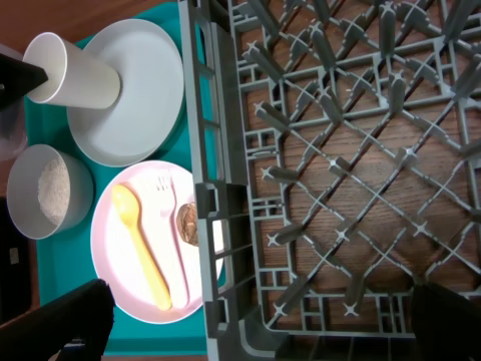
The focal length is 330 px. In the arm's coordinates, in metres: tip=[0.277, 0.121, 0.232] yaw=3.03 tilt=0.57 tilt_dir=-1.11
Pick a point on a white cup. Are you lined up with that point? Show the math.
White cup: pixel (80, 85)
Where the gripper would land: (341, 226)
Offset right in the image ≈ -0.281 m
Offset up in the image ≈ 0.152 m
Image right, in the arm's axes = (cos(yaw), sin(yaw)) = (cos(3.03), sin(3.03)) = (-0.994, 0.111)
Image up, in the arm's axes = (-sin(yaw), cos(yaw)) = (-0.111, -0.994)
Move = offset right × image right + offset up × image up = -0.281 × (-0.994, 0.111) + 0.152 × (-0.111, -0.994) = (0.262, -0.182) m
New position = tip + move = (0.277, 0.121) + (0.262, -0.182) = (0.539, -0.061) m
Length of the move = √(0.262² + (-0.182)²) = 0.319 m
Lined up (within 0.02 m)? 0.319 ≥ 0.02, so no
